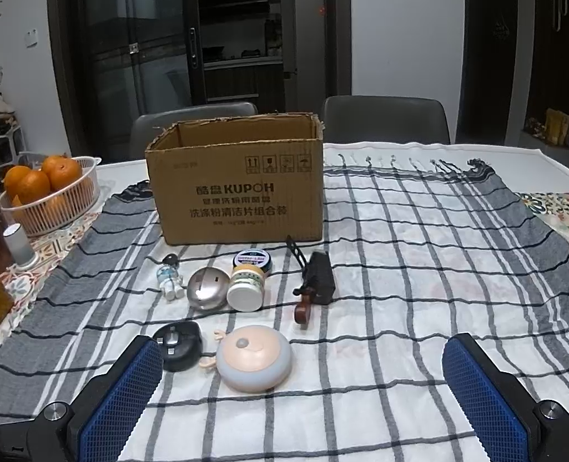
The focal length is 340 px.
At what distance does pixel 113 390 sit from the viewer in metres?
0.076

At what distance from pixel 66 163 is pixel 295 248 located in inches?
18.74

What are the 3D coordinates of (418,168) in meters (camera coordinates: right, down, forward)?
(0.289, -0.136, 0.693)

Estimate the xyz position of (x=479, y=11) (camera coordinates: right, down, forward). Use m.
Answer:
(1.691, -1.974, 2.205)

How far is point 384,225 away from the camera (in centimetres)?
50.7

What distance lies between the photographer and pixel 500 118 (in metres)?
2.571

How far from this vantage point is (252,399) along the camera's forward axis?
0.274m

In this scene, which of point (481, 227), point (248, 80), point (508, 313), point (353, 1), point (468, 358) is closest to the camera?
point (468, 358)

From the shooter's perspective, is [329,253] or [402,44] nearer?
[329,253]

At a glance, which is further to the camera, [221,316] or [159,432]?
[221,316]

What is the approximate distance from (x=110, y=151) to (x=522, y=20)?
3.295 m

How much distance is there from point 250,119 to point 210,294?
293 millimetres

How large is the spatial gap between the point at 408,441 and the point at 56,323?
41.9cm

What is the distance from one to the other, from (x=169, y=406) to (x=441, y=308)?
30.3cm

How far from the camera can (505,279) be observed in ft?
1.238

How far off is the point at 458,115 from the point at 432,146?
39.54 inches

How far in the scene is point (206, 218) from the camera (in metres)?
0.459

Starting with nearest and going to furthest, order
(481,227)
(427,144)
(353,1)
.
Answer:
(481,227) < (427,144) < (353,1)

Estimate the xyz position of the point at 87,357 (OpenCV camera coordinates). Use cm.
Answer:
(-22.0, 13.8, 31.6)

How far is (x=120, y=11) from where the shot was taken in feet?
4.475

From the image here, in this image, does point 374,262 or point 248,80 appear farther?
point 248,80

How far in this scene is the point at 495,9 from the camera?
211.7 centimetres

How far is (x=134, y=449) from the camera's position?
9.05 inches
